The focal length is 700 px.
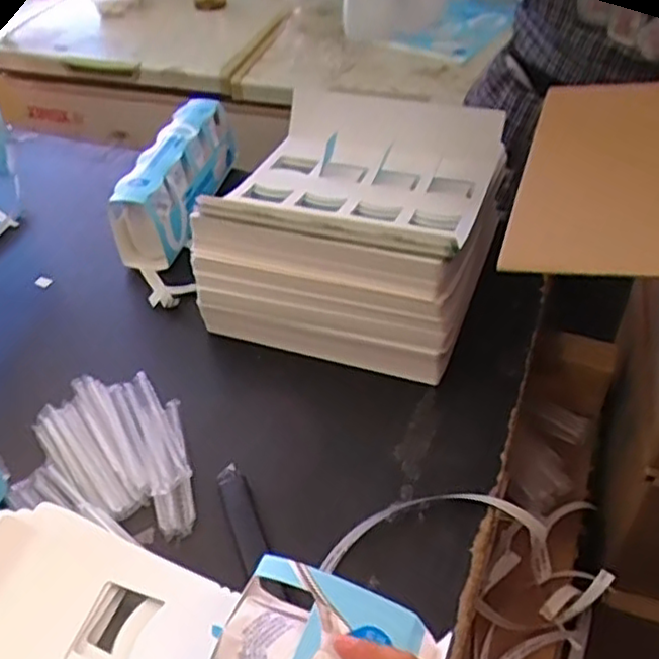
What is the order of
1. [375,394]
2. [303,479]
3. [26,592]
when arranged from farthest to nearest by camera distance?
[375,394] > [303,479] > [26,592]

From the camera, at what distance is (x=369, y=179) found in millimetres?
795

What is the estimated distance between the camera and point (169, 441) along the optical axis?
0.640 m

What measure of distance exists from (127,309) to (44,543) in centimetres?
40.4

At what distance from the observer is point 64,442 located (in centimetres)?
65.3

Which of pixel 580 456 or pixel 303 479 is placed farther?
pixel 580 456

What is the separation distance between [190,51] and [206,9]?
0.111 meters

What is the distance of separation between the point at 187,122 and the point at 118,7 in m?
0.720

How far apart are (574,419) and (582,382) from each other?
0.143 ft

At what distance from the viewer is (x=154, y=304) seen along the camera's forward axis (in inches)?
31.65

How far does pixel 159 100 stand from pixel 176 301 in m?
0.659

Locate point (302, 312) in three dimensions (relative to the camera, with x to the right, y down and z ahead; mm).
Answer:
(-27, -17, 691)

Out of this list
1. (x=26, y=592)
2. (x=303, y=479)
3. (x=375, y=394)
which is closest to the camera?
(x=26, y=592)

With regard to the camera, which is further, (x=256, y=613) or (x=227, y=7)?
(x=227, y=7)

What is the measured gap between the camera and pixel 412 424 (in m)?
0.661

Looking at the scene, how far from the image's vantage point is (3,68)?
1401mm

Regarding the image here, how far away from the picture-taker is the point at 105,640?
1.379ft

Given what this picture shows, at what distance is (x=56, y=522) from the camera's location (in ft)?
1.490

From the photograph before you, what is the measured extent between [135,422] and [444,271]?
324mm

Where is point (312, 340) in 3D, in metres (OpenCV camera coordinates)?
(-0.017, 0.011, 0.716)

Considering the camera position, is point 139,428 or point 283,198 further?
point 283,198

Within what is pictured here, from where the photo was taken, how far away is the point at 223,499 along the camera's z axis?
61.1cm

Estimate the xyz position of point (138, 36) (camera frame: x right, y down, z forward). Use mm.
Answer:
(-391, -600, 1430)
